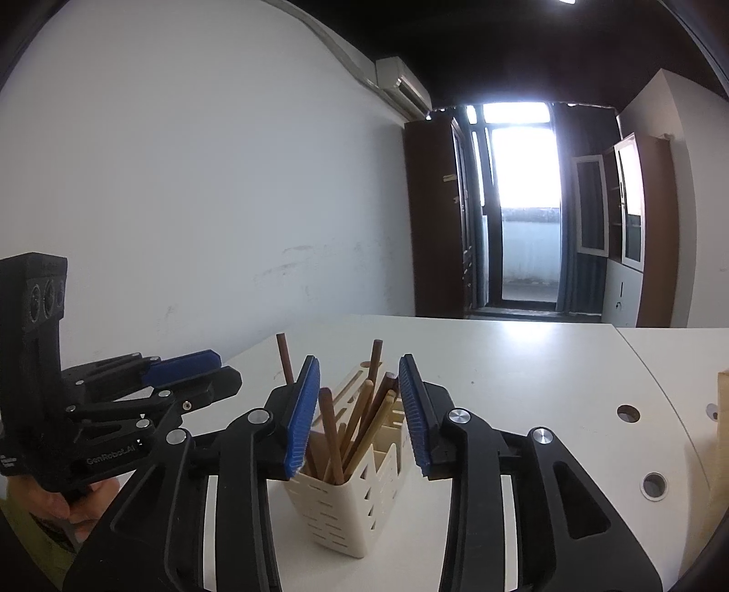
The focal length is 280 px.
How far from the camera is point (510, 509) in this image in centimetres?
24.6

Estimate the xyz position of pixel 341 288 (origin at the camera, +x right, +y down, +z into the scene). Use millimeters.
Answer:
(-110, -53, 1387)

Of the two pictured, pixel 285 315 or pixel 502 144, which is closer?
pixel 285 315

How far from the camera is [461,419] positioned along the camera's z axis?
0.270ft

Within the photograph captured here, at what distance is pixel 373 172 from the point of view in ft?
5.322

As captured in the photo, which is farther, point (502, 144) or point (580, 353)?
point (502, 144)

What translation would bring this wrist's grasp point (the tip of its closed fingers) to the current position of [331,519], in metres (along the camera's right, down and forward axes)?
(-0.028, 0.146, 0.049)

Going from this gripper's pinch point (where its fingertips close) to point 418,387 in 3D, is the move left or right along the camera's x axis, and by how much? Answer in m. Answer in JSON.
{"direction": "right", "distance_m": 0.020}

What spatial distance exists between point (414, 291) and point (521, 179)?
1.768 metres

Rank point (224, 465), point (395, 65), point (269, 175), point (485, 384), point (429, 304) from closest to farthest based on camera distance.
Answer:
point (224, 465) < point (485, 384) < point (269, 175) < point (395, 65) < point (429, 304)

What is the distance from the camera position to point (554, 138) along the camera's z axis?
202.4 centimetres

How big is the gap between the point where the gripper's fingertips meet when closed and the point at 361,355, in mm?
630

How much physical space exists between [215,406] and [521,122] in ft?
11.252

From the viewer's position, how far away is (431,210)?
209.4 cm

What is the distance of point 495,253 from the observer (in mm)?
2843

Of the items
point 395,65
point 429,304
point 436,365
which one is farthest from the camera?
point 429,304

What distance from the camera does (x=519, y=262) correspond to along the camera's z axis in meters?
2.795

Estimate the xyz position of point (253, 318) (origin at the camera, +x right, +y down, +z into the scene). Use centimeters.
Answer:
(-37.9, 6.5, 90.3)

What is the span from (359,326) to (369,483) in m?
0.764

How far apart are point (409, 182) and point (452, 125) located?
60.1 centimetres

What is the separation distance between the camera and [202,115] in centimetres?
62.4

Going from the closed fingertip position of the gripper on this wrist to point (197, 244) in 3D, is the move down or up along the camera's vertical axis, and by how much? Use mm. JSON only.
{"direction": "up", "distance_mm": 197}

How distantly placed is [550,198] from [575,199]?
318mm

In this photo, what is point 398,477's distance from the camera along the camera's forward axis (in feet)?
0.924

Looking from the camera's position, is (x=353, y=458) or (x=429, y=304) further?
(x=429, y=304)

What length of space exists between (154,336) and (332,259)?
0.878 meters

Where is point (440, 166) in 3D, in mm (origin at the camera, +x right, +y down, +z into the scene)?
(591, -1030, 1943)
